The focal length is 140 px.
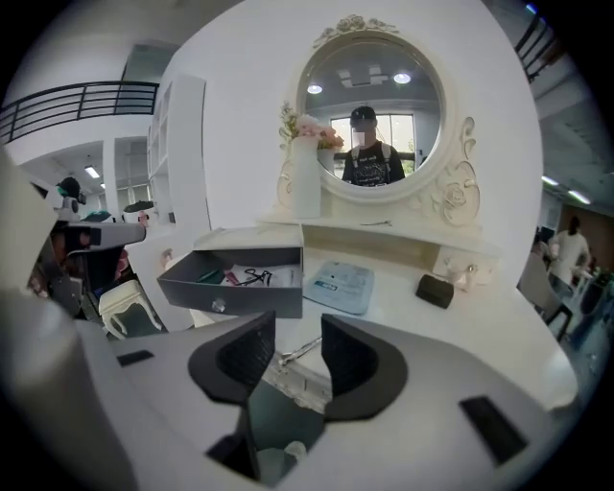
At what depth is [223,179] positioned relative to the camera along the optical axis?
75.3 centimetres

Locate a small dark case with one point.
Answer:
[434, 291]

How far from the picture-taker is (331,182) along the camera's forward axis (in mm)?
427

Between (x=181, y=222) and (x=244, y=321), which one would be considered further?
(x=181, y=222)

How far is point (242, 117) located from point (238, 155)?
0.640 ft

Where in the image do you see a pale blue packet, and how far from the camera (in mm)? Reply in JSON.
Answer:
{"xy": [338, 286], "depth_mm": 261}

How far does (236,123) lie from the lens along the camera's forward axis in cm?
56.8

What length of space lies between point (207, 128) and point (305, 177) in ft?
3.02

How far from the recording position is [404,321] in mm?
176

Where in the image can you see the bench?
[500, 321]

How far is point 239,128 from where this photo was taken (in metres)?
0.57

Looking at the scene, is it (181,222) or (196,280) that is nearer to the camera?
(196,280)

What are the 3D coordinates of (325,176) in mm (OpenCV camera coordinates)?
(80, -219, 428)

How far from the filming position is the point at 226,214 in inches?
32.74

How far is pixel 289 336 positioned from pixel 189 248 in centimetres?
103.6

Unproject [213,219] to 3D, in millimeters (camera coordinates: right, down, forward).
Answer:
(-623, -195, 944)

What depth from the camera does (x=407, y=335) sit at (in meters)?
0.06

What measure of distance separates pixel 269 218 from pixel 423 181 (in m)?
0.49

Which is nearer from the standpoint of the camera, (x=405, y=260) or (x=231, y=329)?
(x=231, y=329)

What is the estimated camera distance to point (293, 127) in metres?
0.34
